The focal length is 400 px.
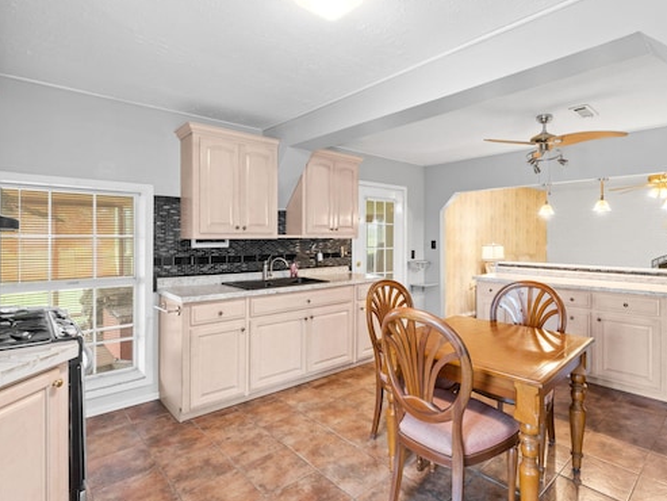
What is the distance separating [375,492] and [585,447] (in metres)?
1.37

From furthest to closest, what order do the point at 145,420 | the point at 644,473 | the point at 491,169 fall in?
the point at 491,169, the point at 145,420, the point at 644,473

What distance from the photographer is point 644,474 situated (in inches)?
79.2

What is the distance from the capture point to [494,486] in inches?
78.1

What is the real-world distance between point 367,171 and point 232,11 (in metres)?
2.98

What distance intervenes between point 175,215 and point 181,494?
2.06m

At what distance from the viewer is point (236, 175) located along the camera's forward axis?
3343 mm

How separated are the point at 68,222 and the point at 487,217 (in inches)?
225

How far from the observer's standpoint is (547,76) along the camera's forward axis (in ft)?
6.25

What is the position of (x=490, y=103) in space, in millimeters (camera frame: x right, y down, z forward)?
(1196, -1112, 2933)

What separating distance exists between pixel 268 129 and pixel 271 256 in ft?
3.93

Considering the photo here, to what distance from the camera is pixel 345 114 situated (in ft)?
9.58

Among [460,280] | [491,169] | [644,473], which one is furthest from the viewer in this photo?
[460,280]

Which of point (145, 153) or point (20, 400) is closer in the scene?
point (20, 400)

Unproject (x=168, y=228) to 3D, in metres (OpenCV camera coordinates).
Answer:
(-1.32, -0.18, 3.32)

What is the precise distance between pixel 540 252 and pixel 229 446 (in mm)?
7598

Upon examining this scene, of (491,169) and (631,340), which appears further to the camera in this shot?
(491,169)

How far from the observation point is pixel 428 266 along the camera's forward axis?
5330mm

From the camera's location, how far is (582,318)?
3.33 meters

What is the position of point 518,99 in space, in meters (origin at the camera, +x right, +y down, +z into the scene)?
(1.36, -1.10, 2.82)

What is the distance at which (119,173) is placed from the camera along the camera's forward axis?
123 inches

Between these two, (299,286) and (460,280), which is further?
(460,280)

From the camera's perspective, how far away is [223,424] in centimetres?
281
